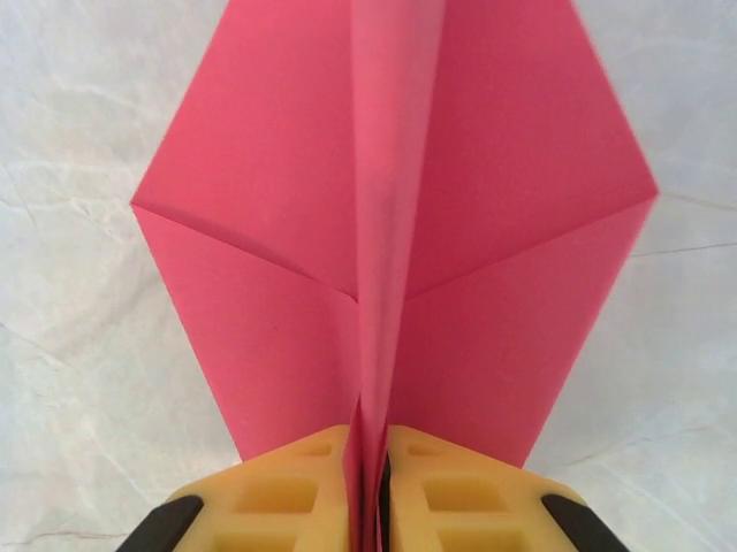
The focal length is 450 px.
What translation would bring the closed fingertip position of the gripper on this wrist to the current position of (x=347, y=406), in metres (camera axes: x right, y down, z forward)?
(-0.005, -0.007, 0.004)

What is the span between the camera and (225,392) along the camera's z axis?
101 mm

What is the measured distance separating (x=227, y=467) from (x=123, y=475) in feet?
0.09

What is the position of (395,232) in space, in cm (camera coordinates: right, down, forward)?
(0.7, -0.9, 9.2)

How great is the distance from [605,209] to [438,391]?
0.159 feet

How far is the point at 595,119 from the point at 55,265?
0.12 m

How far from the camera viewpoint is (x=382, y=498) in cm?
7.2

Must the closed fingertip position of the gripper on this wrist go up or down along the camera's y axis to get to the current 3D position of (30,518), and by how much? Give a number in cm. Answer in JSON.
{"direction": "down", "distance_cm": 2.4}

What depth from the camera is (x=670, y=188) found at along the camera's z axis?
0.10 m

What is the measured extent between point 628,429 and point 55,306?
135 mm

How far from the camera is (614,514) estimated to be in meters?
0.10

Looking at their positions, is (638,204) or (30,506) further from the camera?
(30,506)

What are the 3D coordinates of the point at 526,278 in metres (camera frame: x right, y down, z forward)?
(0.032, 0.000, 0.089)

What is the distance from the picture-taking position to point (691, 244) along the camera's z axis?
0.318 ft

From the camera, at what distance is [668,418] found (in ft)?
0.32

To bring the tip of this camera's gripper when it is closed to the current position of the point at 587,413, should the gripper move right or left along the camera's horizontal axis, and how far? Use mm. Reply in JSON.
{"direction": "right", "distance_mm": 49}

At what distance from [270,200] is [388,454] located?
0.05 m

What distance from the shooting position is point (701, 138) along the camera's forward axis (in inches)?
3.78

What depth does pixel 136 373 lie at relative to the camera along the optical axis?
10.7 cm

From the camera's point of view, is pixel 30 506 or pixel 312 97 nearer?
pixel 312 97

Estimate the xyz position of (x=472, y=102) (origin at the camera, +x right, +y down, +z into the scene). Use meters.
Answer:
(0.021, -0.033, 0.086)

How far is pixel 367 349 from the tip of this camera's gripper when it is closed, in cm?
2.0

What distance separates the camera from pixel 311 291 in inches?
3.72

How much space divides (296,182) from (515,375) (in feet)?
0.20
